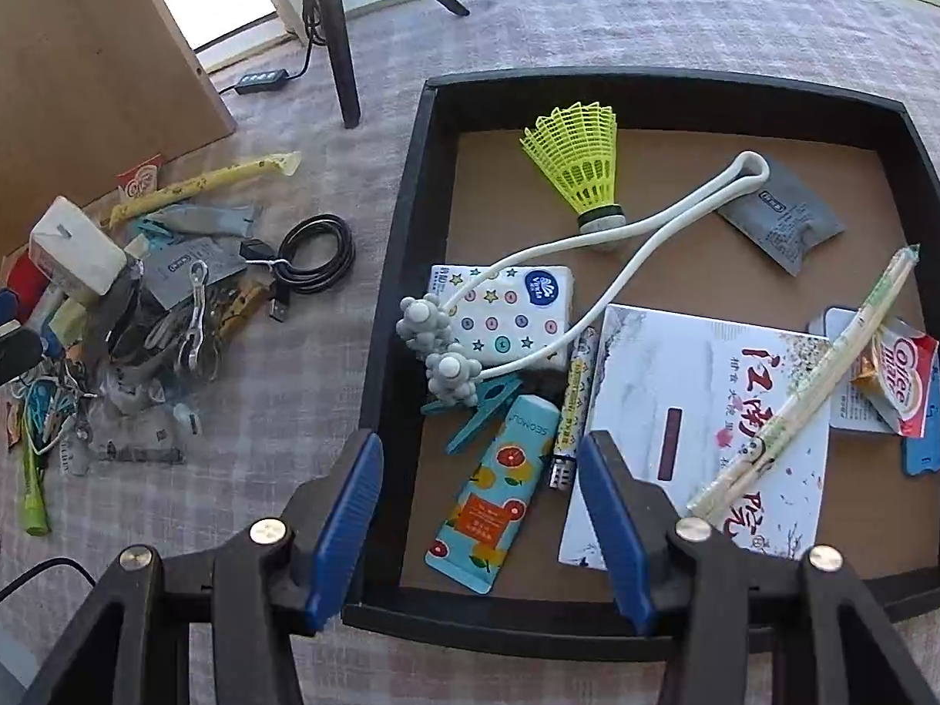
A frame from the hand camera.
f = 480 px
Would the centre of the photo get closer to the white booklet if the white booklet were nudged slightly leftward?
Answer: yes
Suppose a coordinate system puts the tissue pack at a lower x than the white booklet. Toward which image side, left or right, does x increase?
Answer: right
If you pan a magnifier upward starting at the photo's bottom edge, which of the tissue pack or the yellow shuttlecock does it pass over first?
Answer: the tissue pack
